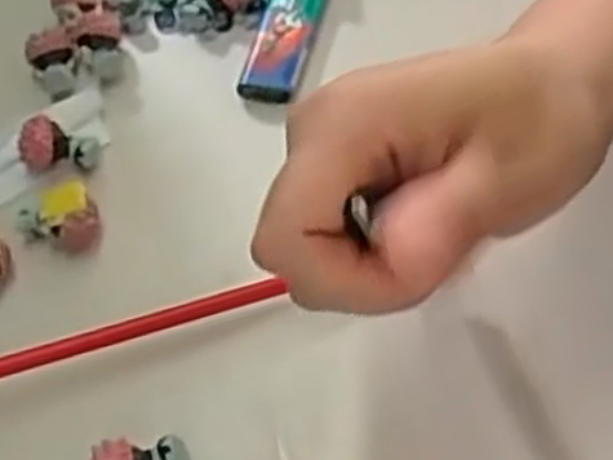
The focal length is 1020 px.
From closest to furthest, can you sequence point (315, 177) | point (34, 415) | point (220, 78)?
point (315, 177) → point (34, 415) → point (220, 78)

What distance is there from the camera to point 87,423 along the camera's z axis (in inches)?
13.25

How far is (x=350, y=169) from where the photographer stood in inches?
8.73

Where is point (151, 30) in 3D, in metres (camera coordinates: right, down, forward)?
(-0.067, -0.086, 0.433)

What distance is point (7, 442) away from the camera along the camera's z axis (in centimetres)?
33.4

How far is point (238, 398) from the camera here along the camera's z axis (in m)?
0.337

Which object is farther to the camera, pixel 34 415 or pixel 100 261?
pixel 100 261

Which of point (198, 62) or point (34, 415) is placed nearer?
point (34, 415)

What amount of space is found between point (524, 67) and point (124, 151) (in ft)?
0.660

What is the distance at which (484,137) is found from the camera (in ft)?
0.742

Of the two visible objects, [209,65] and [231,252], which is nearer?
[231,252]

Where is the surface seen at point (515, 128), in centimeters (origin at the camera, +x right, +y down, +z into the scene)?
(4.7, -2.3, 23.1)

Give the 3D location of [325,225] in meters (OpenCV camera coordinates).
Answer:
(0.004, -0.001, 0.222)

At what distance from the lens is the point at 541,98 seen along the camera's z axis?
0.237 m

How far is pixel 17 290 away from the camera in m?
0.362

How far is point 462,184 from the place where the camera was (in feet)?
0.714

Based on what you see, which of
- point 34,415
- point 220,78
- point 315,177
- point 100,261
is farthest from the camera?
point 220,78

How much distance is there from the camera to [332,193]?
0.221 m

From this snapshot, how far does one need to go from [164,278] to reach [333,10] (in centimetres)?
13.8

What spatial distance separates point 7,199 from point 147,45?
0.094 m

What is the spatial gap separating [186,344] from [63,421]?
4.7cm

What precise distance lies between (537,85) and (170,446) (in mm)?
155

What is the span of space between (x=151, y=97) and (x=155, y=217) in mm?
57
